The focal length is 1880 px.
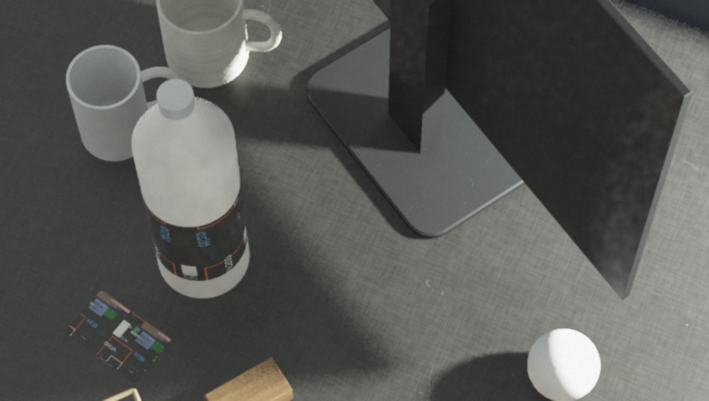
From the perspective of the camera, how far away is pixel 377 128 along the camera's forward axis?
186.1 cm

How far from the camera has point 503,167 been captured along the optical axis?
1.84m

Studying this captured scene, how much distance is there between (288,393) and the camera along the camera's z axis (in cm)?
172.4

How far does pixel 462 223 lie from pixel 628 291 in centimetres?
22.1

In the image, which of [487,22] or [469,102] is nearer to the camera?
[487,22]

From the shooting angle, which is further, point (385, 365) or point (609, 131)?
point (385, 365)

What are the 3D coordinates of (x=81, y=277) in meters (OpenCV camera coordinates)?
(-0.261, 0.074, 1.800)

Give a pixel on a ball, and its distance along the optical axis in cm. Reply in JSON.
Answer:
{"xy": [563, 365], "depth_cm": 168.9}

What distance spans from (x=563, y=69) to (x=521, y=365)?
0.36 m

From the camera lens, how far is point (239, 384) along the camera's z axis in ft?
5.66

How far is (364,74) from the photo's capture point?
6.197ft

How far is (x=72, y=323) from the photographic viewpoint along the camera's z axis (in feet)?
5.83

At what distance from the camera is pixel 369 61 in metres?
1.90

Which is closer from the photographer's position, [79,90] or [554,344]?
[554,344]

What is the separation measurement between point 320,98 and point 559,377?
0.39m

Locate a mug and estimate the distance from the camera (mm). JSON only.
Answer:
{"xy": [106, 87], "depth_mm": 1859}

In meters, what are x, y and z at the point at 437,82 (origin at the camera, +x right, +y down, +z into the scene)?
(0.077, -0.109, 1.742)

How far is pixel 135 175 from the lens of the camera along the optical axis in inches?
72.83

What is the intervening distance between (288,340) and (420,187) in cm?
20.1
